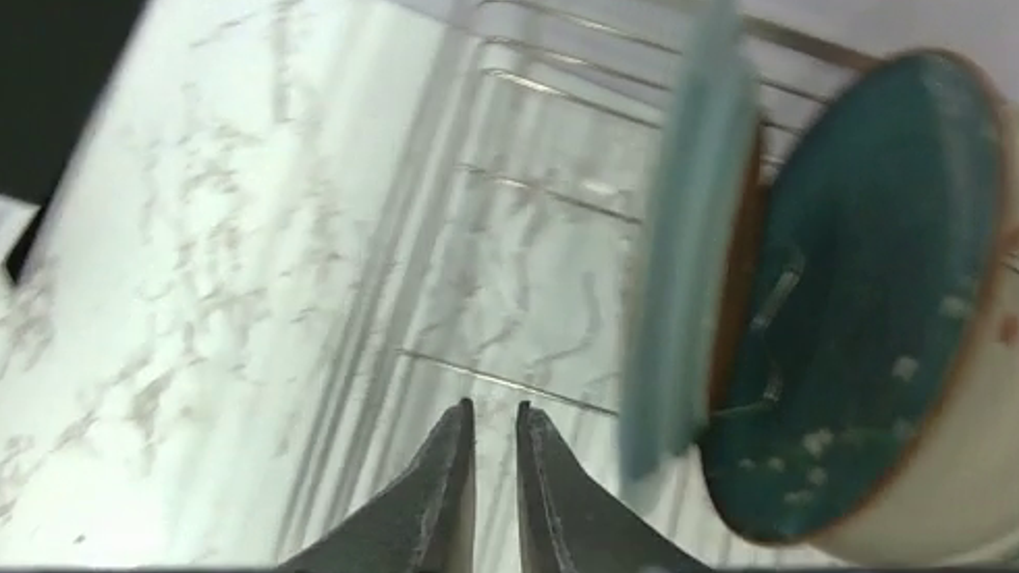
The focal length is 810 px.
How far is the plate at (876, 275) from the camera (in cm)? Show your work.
Physical size ≈ 19.7 cm
Edge pixels: (798, 540), (935, 50)
Size in pixels = √((935 - 798)² + (540 - 50)²) = 509 px
Distance from the camera = focal length × physical size / size in pixels = 810 × 19.7 / 509 = 31.3 cm
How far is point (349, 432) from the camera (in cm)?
42.5
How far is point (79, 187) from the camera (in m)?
0.436
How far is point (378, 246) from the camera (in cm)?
45.1
